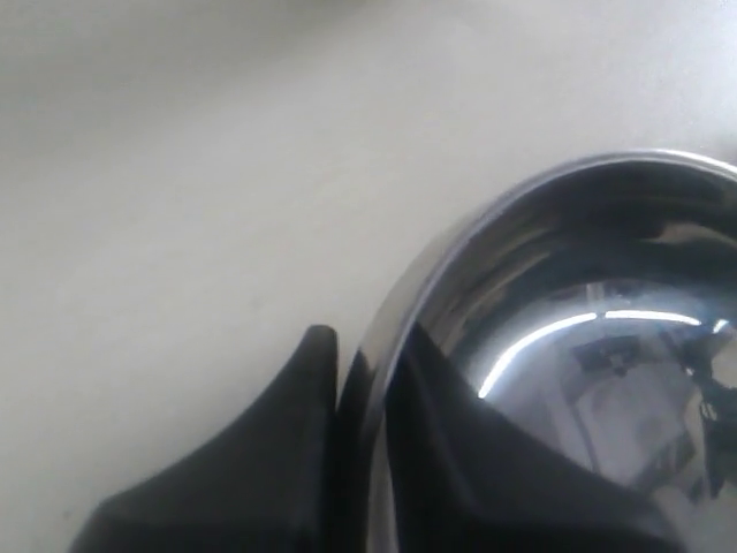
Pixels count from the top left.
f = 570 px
- If I drew a straight line from point <209, 387> to point <402, 232>, how long would it be in inches? No need to be exact.
- 3 inches
- Is point <161, 408> at less than 10 inches from the camera?
- yes
- If you measured straight from point <161, 408> to point <466, 105> with a ruler, what would you get in inches? No need to be exact.
- 5 inches
- How far into the scene is point <86, 121>, counting from the camera in inches? No need to be exact.
- 6 inches
- Report the depth value at point <402, 232>. Answer in inches. No need to be exact.
- 7 inches
- Say how far point <141, 101> is from point <320, 255>. Answer in inches. No need to be exact.
- 3 inches
- Say the depth of point <209, 387>. Answer in inches. No need to be exact.
- 6 inches
